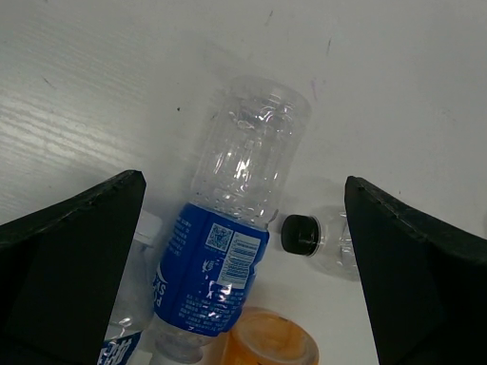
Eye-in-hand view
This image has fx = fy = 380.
Input: Tallying items from right to left across the image, does the white cap at (149, 224) get tallied before the orange bottle at (263, 338)?
Options: yes | no
Output: no
Input: Turned upside down, would this picture show the white cap at (149, 224) on the gripper's right?
Options: yes | no
Output: yes
